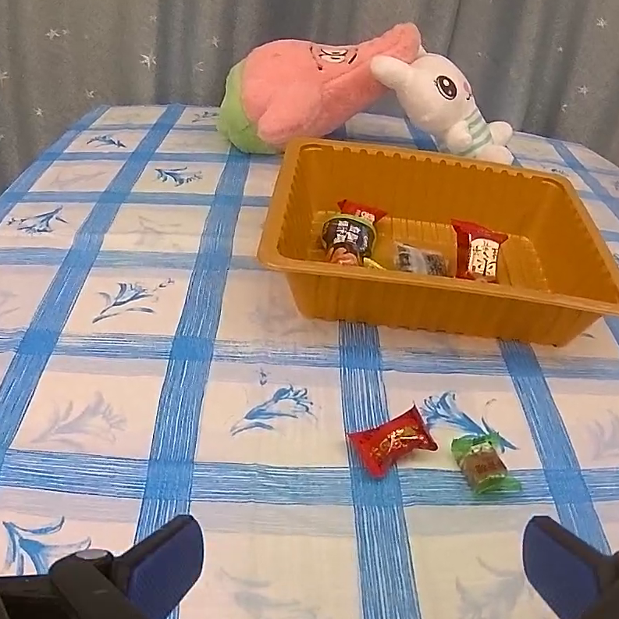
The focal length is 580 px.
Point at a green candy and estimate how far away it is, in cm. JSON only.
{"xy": [483, 464], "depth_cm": 33.2}
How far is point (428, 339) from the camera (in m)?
0.433
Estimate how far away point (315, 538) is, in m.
0.298
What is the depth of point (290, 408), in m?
0.364
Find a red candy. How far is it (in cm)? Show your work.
Position in the image: (392, 441)
Endpoints: (358, 458), (426, 426)
Size in the image = √((426 - 358)² + (458 - 426)²) = 75 px
Actual size ≈ 4.5 cm
Distance = focal length · actual size / size in the image = 580 · 4.5 / 75 = 34.8 cm
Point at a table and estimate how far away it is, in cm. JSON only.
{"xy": [83, 389], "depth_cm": 34.7}
